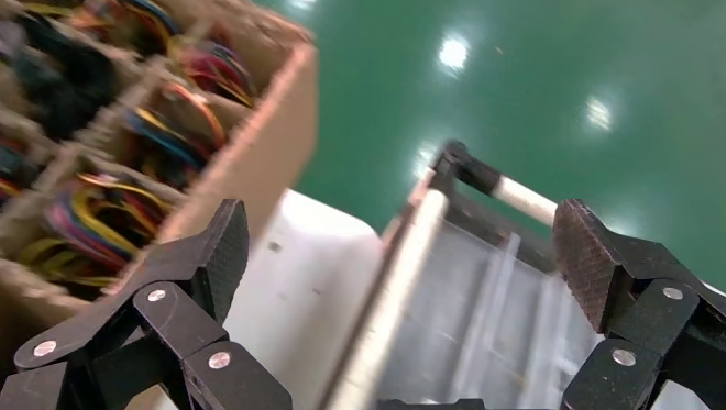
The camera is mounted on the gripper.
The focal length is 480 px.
[INFO] which farther the point at (81, 110) or the point at (261, 188): The point at (261, 188)
[INFO] the point at (78, 150) distance to camera: 0.326 meters
[INFO] estimated depth of the point at (320, 296): 0.600 meters
